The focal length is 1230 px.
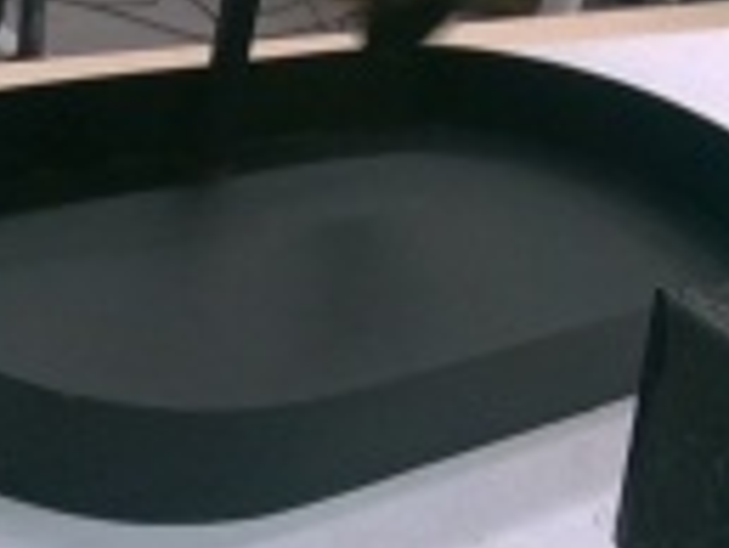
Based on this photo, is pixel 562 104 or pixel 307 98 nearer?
pixel 307 98

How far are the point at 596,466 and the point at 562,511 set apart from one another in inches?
0.91

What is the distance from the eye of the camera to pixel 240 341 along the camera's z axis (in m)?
0.317

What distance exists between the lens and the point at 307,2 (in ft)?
8.514

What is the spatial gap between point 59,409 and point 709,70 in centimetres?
44.3

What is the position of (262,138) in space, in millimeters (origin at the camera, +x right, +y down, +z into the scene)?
(-35, -45, 418)

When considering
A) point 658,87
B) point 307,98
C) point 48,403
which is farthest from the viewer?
point 658,87

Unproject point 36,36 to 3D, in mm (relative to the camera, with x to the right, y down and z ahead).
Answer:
(-349, -256, 1289)

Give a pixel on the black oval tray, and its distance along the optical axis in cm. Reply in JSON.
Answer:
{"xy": [19, 437], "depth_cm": 23.6}

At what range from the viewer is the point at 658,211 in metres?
0.435

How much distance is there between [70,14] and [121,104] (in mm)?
2180

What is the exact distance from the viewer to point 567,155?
456 mm

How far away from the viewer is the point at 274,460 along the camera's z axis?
253mm

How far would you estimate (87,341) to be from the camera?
0.300 meters

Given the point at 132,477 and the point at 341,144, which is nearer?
the point at 132,477

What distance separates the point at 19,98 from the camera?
0.345 m

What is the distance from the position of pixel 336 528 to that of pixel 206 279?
100 mm

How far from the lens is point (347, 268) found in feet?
1.195
